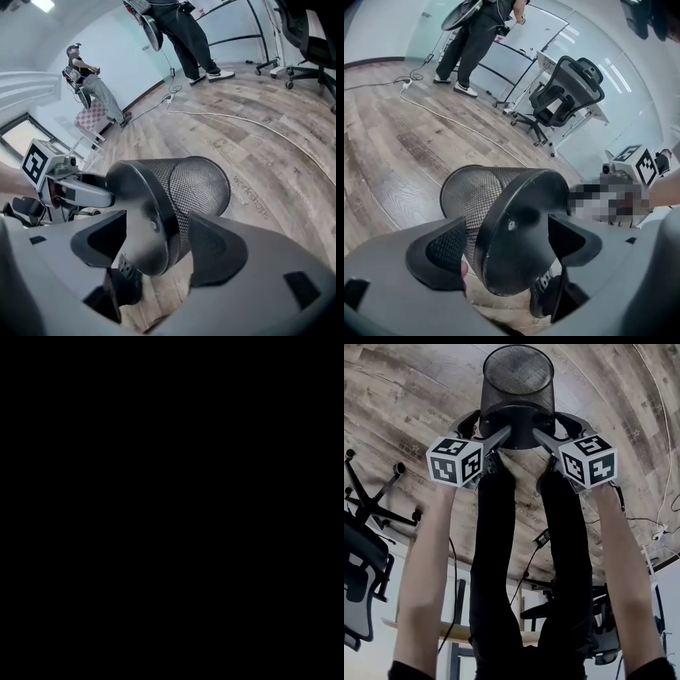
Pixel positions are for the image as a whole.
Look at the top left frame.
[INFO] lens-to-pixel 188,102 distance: 0.86 metres
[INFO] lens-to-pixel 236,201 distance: 0.31 metres
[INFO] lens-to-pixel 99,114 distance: 1.58 metres
